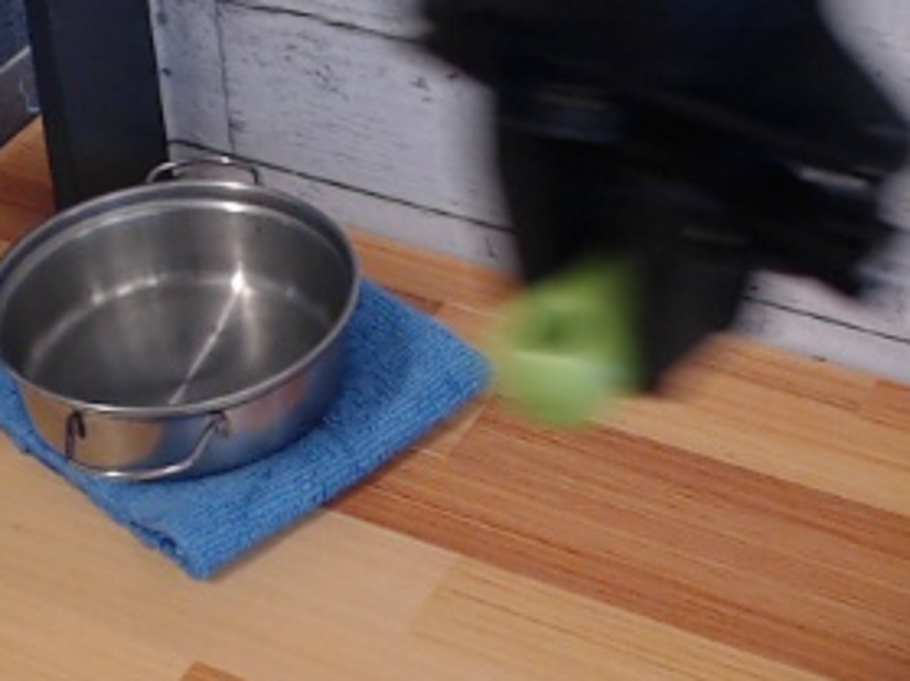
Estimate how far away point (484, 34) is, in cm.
34.1
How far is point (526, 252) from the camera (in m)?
0.36
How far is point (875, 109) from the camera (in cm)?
29.6
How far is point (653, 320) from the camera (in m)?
0.34
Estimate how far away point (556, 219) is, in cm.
34.9
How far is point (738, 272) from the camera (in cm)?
35.1
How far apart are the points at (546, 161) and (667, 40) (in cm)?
4.4
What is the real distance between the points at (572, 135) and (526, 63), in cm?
1.5
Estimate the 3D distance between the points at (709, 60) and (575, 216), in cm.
5.4
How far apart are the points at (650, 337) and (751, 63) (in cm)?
5.6
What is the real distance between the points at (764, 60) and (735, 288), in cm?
5.6
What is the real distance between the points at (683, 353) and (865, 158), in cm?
6.2
